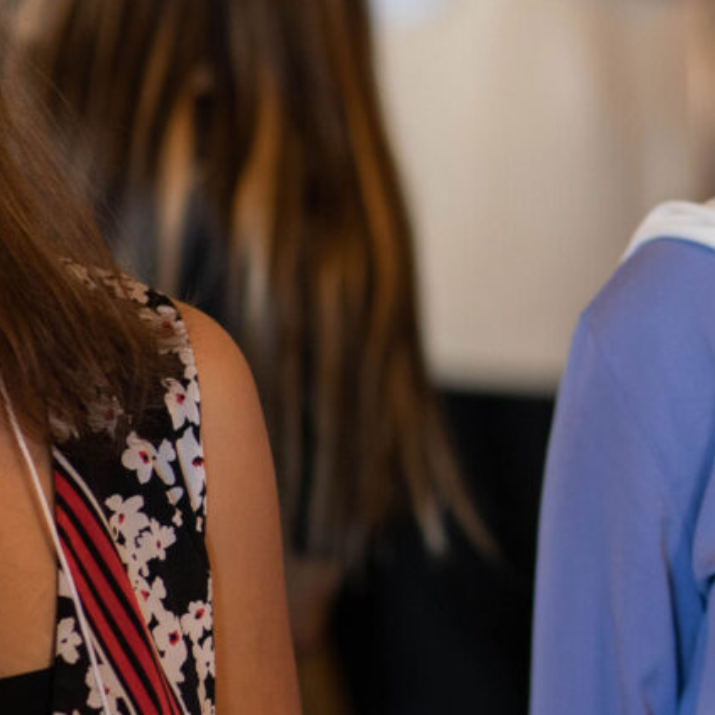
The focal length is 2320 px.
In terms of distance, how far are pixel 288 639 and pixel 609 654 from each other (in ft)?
0.82

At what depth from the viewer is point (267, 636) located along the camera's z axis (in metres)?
1.78

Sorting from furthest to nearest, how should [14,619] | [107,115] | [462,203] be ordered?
1. [462,203]
2. [107,115]
3. [14,619]

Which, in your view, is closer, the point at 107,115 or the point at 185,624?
the point at 185,624

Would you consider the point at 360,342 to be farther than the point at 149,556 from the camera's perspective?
Yes

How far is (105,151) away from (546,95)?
1.51 meters

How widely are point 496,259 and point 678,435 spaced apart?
2031mm

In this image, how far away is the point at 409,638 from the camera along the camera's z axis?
366 centimetres

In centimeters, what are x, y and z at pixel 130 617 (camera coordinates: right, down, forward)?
(-16, 18, 167)

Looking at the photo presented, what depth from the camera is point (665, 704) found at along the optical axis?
5.98ft

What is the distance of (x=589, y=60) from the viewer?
3748 mm

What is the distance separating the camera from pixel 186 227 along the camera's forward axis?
2.34 metres

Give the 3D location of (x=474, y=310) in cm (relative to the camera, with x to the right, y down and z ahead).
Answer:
(19, -8, 382)

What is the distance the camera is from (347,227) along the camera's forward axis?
7.90 ft

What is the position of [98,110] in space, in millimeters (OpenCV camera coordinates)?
(-265, -253, 2380)

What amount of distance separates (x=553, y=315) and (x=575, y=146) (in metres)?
0.28

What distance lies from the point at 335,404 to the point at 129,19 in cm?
45

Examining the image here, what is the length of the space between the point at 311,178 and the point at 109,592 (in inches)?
32.7

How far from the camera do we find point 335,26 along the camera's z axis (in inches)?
96.2

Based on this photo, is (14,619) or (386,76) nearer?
(14,619)

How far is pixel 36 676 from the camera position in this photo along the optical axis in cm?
161

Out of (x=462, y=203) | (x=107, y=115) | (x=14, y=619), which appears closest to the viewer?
(x=14, y=619)

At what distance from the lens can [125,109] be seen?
93.5 inches
